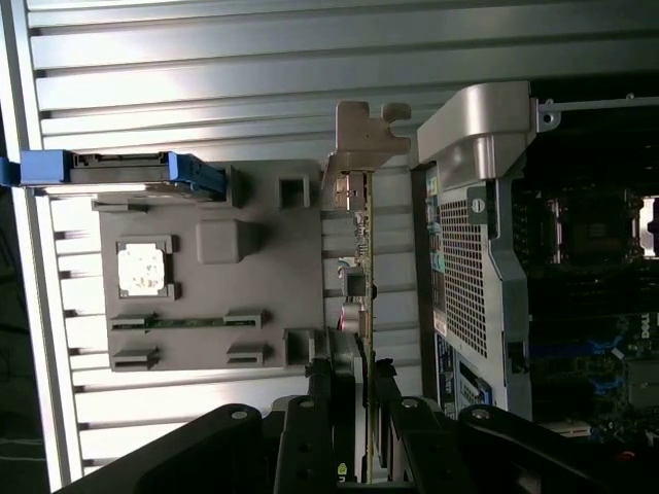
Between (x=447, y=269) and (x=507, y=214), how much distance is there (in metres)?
0.10

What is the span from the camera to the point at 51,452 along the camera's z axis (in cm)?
42.3

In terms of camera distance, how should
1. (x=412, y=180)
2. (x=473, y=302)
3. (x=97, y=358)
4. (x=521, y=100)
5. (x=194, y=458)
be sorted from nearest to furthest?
(x=194, y=458), (x=521, y=100), (x=473, y=302), (x=412, y=180), (x=97, y=358)

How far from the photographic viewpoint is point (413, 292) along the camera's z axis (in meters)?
0.41

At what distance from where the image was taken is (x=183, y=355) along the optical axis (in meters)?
0.41

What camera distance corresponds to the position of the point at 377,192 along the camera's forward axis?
0.41 metres

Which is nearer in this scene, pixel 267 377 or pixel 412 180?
pixel 412 180

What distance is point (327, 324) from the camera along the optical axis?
0.42m

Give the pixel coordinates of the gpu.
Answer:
[357,258]

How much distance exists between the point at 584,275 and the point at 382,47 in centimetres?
30.1

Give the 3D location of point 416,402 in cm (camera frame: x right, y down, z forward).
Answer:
(2.4, 4.1, 11.0)

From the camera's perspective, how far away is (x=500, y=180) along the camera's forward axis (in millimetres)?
257

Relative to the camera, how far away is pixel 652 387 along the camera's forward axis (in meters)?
0.41

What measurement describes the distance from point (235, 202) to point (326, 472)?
0.32 metres

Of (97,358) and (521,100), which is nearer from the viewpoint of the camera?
(521,100)

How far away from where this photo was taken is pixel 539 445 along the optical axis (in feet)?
0.29

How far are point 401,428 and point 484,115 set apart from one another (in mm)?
205

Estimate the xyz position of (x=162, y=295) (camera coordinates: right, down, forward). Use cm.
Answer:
(-16.1, 4.3, 39.2)
